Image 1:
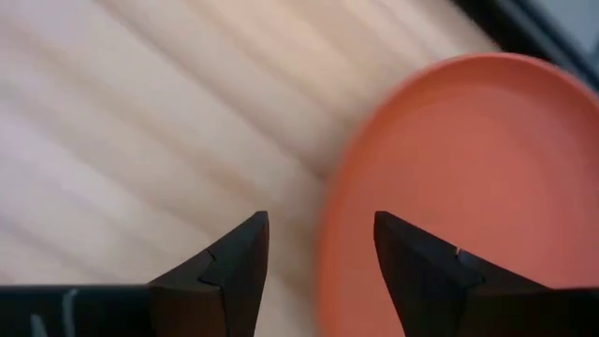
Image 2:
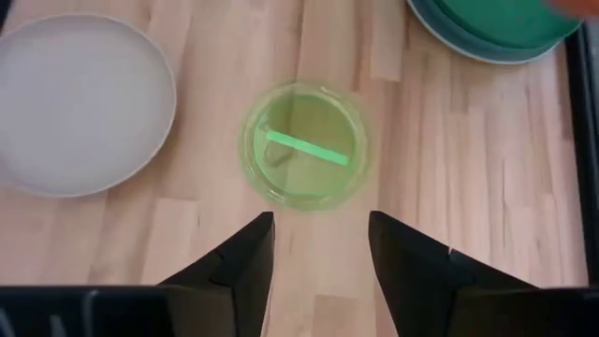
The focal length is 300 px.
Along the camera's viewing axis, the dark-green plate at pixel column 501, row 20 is 36 cm out.
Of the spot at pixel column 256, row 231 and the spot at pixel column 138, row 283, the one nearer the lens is the spot at pixel column 256, row 231.
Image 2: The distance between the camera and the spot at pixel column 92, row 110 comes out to 32 cm.
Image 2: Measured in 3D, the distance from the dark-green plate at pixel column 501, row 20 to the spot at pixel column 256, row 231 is 43 cm.
